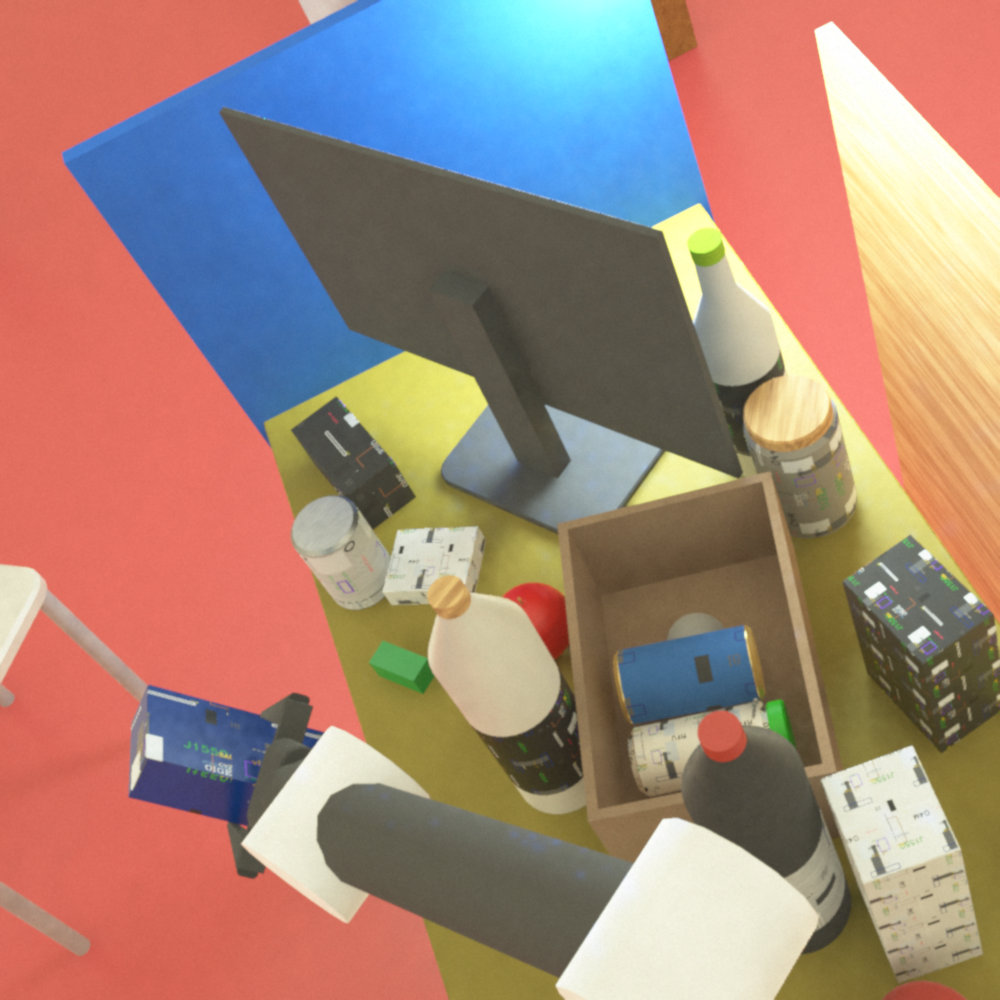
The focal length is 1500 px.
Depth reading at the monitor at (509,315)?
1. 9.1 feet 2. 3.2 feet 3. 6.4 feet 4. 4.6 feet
4. 4.6 feet
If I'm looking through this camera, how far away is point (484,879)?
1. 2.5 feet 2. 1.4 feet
1. 2.5 feet
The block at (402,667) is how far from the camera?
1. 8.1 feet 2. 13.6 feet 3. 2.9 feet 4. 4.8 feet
4. 4.8 feet
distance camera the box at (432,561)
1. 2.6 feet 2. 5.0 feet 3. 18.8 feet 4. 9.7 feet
2. 5.0 feet
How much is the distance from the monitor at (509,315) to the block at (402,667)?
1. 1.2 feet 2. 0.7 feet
1. 1.2 feet
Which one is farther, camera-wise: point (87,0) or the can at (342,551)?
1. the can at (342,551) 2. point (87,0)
2. point (87,0)
